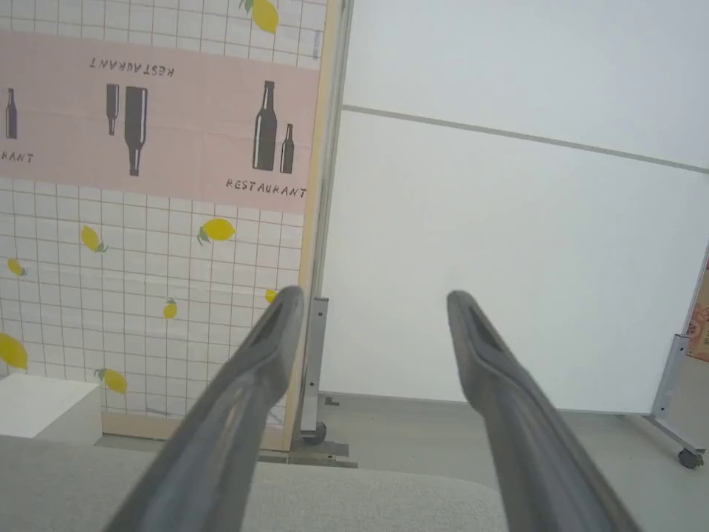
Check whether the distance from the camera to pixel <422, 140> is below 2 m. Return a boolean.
true

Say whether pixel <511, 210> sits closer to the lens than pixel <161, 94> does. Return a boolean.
false

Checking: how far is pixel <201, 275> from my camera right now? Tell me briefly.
About 0.864 m from the camera.

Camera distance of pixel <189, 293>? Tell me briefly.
0.872 m or so.

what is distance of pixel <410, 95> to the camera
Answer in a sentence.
Its depth is about 0.966 m.

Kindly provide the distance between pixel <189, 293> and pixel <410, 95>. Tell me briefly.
Just about 0.757 m.

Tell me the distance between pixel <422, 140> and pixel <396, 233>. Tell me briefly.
0.265 m

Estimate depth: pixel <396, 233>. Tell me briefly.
Somewhere near 1.049 m.

